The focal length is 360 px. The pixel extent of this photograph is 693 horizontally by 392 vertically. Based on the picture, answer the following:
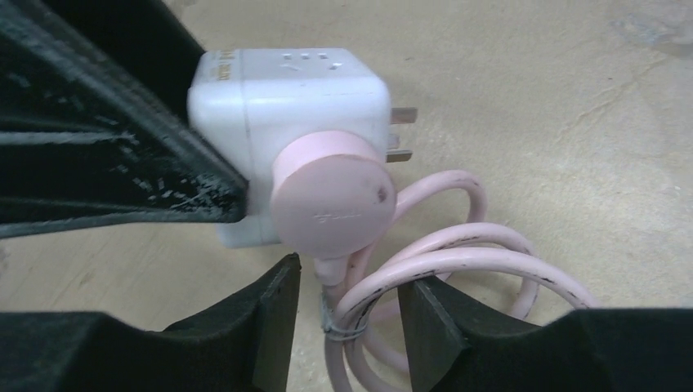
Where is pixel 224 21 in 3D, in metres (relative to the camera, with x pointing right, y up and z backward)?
(-0.101, 0.141, -0.276)

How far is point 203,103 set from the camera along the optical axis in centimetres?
9.2

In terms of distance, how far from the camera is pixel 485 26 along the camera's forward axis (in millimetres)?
200

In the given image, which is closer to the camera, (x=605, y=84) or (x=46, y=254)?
(x=605, y=84)

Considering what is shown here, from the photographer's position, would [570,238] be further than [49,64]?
Yes

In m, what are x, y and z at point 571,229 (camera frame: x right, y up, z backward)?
(0.100, -0.013, -0.161)

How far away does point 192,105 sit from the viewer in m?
0.09

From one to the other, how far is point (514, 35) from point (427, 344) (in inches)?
6.96

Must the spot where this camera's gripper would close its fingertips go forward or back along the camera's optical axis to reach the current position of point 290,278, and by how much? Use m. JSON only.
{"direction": "back", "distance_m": 0.023}

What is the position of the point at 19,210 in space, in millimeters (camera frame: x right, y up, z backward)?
(-80, -2, -84)

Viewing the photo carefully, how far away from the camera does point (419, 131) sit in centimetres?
19.8

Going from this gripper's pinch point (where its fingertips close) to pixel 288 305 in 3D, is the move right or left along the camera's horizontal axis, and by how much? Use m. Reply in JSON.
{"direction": "left", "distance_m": 0.020}

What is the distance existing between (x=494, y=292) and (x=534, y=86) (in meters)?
0.11

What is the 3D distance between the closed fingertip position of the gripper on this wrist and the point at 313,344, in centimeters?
6.8

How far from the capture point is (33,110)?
7.7 cm

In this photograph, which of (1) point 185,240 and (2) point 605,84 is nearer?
(2) point 605,84

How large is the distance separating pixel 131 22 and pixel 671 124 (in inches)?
8.89

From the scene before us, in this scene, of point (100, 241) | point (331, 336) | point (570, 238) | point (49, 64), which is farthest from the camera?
point (100, 241)

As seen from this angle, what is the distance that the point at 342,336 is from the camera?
0.384 feet

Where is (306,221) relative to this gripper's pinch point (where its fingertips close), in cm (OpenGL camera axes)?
(-1.1, 2.1, 5.1)

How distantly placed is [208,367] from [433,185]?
0.294ft

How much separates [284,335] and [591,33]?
204 mm

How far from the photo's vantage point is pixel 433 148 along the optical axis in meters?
0.19

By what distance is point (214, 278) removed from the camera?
8.68 inches

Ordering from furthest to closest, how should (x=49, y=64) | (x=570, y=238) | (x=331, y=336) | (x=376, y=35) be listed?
(x=376, y=35)
(x=570, y=238)
(x=331, y=336)
(x=49, y=64)

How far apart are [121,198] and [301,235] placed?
48 mm

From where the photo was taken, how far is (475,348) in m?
0.06
